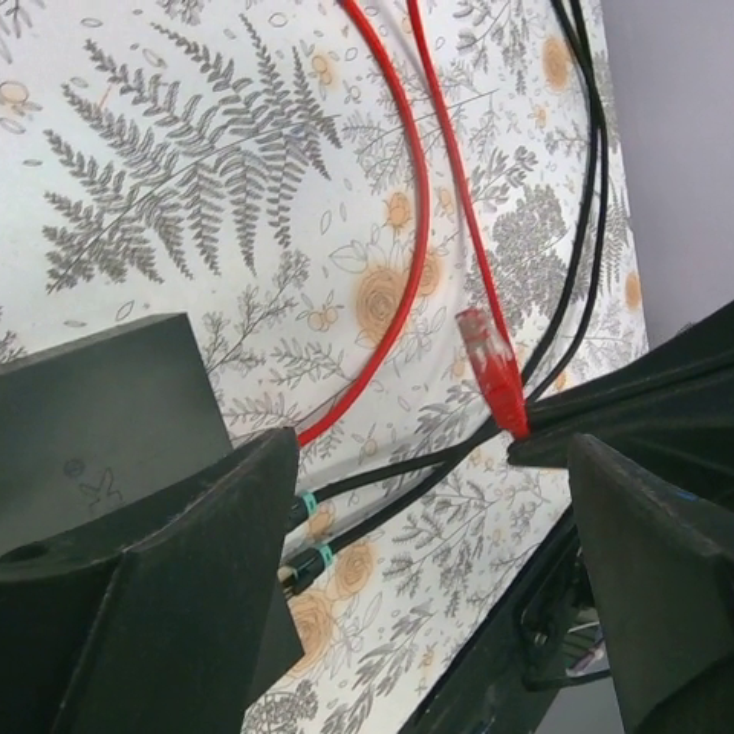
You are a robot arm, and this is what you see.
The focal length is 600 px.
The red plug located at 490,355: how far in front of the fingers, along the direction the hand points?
2.2 cm
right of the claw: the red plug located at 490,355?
yes
